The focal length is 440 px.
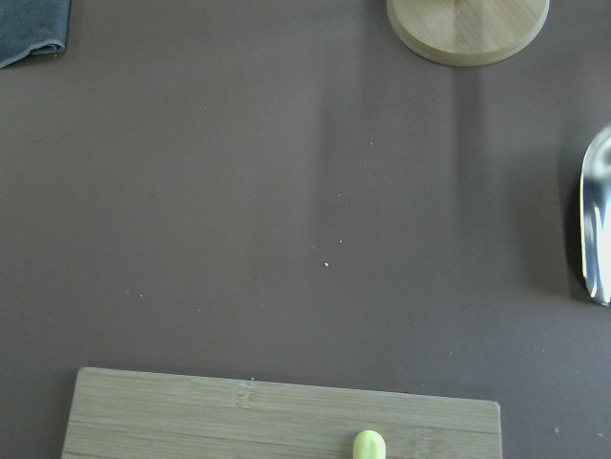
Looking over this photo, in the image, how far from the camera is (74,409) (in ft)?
1.163

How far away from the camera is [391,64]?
426mm

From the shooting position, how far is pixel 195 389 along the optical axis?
0.346 metres

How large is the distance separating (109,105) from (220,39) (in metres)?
0.134

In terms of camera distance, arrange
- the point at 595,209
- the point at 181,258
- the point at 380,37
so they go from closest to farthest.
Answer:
the point at 595,209 < the point at 181,258 < the point at 380,37

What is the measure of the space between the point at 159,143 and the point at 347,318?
25.0cm

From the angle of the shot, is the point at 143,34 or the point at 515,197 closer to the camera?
the point at 515,197

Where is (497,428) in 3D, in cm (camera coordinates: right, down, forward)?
(13.4, 14.1, 30.9)

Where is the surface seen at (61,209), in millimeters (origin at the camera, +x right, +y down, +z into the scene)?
(-239, -18, 430)

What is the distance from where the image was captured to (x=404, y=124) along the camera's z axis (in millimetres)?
406

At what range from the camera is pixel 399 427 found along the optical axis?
0.317 m

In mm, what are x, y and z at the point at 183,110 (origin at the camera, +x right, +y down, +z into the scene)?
(-124, -118, 444)

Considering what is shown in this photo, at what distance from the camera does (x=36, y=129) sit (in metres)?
0.462

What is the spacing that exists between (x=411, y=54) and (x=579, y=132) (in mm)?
166

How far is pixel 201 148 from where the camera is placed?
1.405 ft

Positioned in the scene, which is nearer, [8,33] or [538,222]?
[538,222]

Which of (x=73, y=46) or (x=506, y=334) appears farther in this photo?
(x=73, y=46)

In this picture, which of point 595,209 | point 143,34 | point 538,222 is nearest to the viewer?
point 595,209

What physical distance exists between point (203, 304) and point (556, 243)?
0.972ft

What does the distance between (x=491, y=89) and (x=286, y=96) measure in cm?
19.0

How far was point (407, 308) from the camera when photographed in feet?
1.172

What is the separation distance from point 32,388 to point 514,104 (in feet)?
1.613

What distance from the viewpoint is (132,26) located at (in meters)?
0.486
